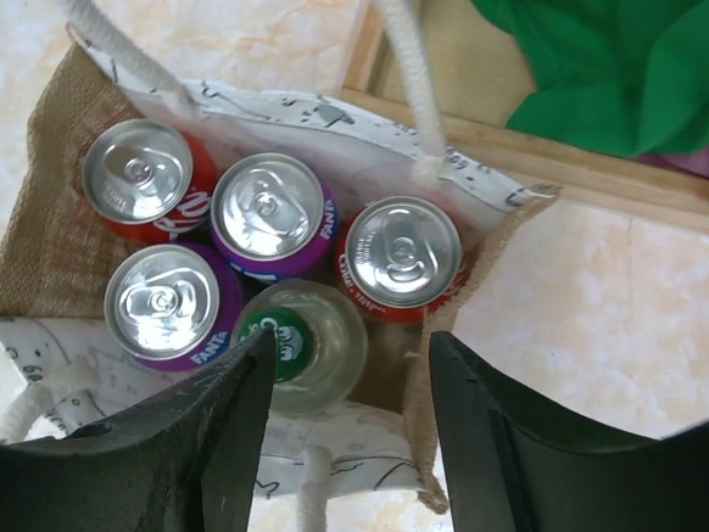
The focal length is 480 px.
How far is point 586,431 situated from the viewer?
2.78 inches

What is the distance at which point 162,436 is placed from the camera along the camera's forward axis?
0.068 m

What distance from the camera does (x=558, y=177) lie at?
0.314 m

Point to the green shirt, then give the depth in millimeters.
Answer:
(631, 46), 280 millimeters

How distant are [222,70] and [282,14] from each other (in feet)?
0.216

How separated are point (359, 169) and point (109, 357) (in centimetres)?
15.5

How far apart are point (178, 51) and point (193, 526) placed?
37.9 cm

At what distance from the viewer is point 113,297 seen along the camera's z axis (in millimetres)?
223

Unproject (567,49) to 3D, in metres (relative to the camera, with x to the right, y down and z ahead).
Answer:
(0.151, -0.154, 0.335)

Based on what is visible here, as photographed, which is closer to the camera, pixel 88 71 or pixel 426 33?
pixel 88 71

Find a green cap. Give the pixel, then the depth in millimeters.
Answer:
(291, 343), 165 millimeters

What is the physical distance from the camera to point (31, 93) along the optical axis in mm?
370

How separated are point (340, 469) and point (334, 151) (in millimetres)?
143

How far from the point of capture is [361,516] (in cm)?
31.0

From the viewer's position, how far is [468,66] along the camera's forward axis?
359 millimetres

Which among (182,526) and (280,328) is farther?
(280,328)

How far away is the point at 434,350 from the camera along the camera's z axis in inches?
5.46

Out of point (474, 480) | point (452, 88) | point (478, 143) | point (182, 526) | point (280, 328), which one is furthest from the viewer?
point (452, 88)

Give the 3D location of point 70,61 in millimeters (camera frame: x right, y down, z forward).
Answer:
(-119, -85, 200)
